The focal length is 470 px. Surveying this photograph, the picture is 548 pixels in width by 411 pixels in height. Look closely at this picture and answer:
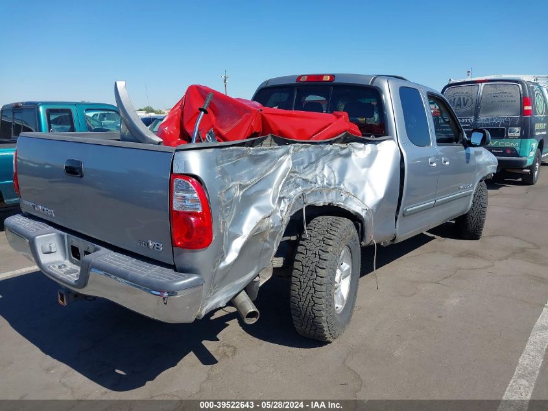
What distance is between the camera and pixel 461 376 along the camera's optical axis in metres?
3.12

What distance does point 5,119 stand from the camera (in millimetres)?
8062

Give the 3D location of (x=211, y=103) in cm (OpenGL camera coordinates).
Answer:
(-45, 73, -342)

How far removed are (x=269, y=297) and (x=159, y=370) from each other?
1.44m

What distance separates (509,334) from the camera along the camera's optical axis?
370cm

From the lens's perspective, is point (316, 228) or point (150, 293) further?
point (316, 228)

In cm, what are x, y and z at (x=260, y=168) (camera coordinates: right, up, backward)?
(-8, 22, -288)

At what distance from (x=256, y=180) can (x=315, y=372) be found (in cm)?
135

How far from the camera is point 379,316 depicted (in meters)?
3.99

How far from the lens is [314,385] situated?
3.00 metres

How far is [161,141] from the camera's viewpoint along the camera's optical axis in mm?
3004

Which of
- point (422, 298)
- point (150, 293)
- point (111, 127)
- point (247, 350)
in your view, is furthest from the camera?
point (111, 127)

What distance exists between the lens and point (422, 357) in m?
3.35

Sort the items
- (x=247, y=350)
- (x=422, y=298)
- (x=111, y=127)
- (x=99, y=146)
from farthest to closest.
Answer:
1. (x=111, y=127)
2. (x=422, y=298)
3. (x=247, y=350)
4. (x=99, y=146)

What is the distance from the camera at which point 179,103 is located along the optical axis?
3537mm

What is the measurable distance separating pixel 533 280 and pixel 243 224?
11.8 ft

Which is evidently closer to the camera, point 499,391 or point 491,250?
point 499,391

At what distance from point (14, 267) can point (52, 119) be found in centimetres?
290

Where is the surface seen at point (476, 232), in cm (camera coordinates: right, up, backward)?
(265, -36, -621)

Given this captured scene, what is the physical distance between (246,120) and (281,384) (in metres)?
1.82

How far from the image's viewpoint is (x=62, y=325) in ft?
12.6

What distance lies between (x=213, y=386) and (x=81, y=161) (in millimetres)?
1641

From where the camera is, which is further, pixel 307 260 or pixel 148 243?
pixel 307 260
